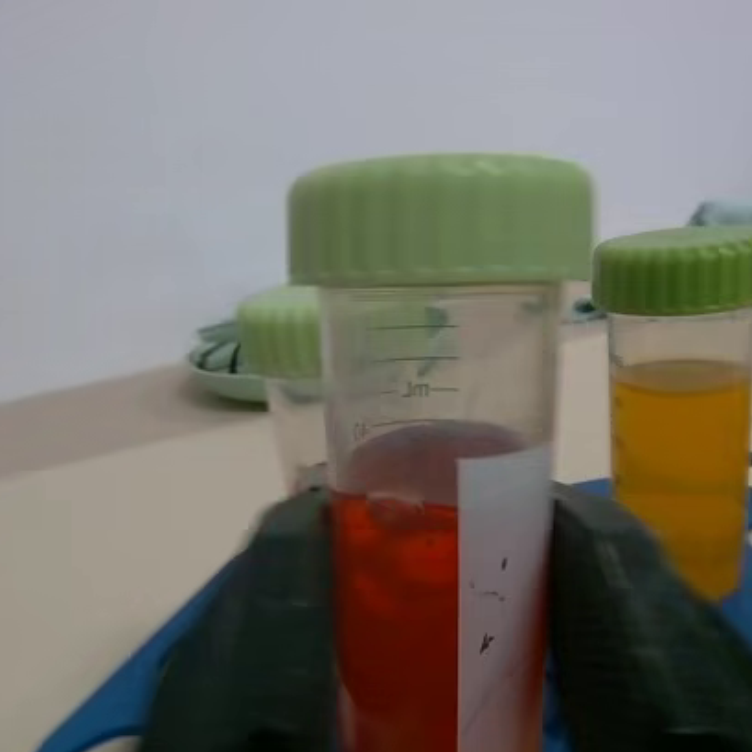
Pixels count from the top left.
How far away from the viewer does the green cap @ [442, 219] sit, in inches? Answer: 2.7 inches
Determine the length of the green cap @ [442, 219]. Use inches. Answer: 1.3 inches
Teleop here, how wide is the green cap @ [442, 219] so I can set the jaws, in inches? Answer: 0.5 inches
